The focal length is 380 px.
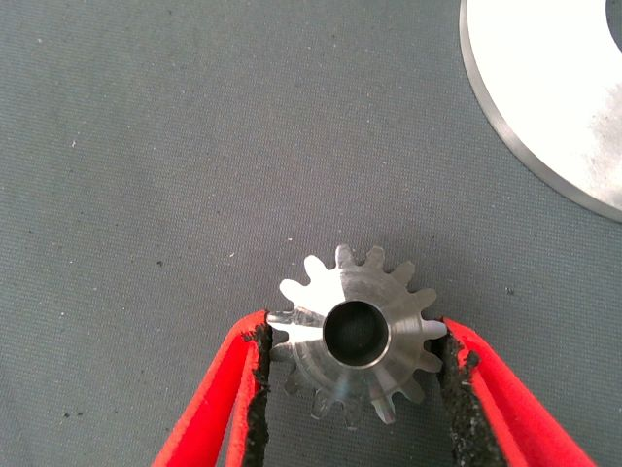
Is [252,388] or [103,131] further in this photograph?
[103,131]

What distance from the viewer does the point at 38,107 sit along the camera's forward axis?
0.124 m

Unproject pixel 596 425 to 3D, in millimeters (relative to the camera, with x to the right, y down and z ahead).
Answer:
(80, 54, 107)

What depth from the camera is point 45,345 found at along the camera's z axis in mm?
112

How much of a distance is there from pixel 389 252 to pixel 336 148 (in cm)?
3.7

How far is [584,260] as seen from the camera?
0.374ft

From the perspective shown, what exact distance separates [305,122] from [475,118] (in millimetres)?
55

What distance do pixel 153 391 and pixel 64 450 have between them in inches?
1.16

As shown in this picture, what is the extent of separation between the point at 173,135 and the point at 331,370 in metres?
0.089

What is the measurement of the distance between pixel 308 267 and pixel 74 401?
8.2 centimetres

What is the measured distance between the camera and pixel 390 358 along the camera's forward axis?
83 millimetres

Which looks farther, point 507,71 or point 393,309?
point 507,71

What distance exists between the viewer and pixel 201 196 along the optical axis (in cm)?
11.9

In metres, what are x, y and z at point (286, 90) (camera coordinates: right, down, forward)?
(-0.010, -0.048, 0.124)

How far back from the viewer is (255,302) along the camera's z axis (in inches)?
4.47

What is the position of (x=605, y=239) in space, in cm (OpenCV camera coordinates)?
(8.9, 0.1, 11.5)

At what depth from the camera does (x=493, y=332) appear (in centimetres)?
11.1

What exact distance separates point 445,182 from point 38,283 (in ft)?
0.426

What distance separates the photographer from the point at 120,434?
10.8 centimetres

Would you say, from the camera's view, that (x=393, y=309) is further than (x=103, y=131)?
No

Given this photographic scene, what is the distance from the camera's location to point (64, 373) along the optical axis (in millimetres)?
111
